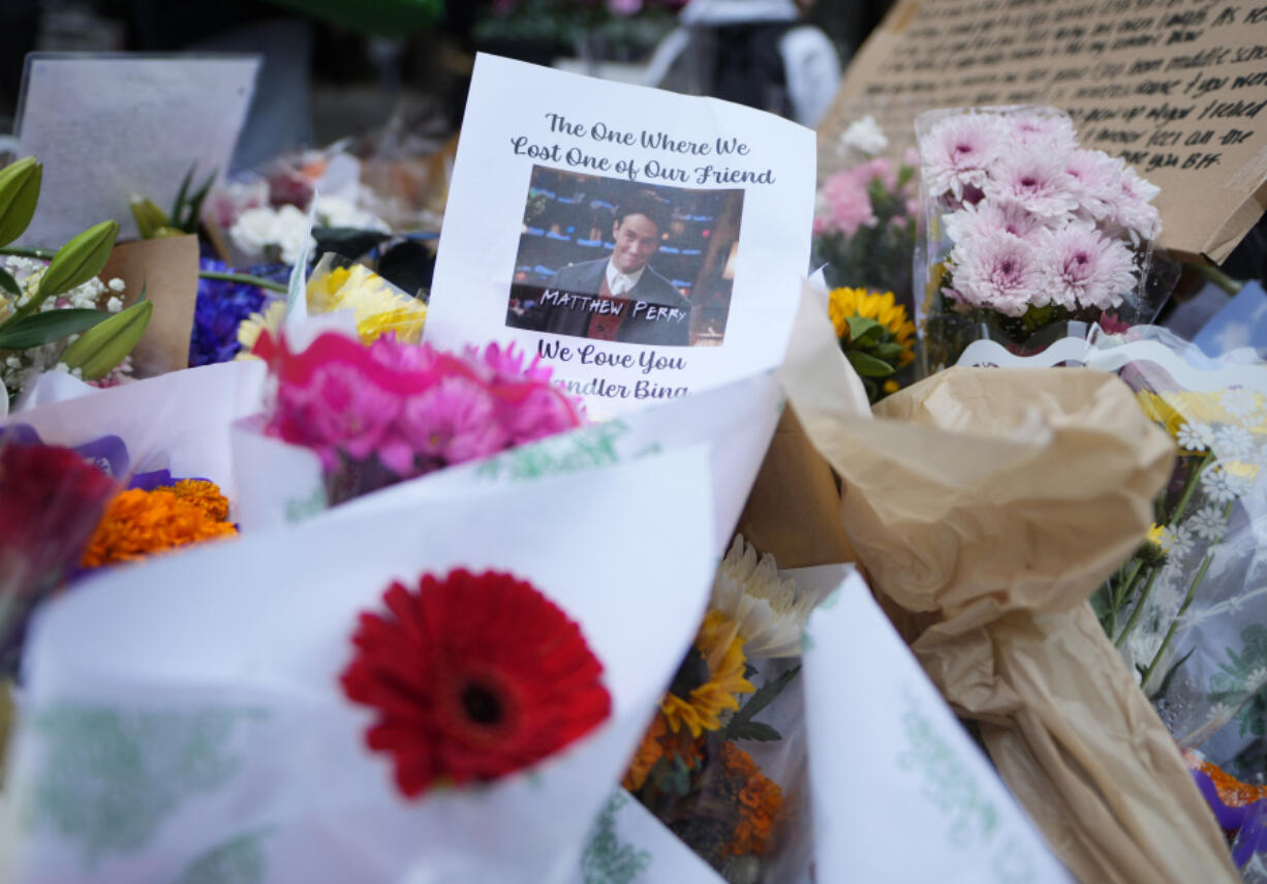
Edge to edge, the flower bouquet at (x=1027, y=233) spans 185 mm.
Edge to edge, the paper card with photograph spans 224 mm.
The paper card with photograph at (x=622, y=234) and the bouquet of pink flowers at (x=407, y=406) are 222 mm apart.
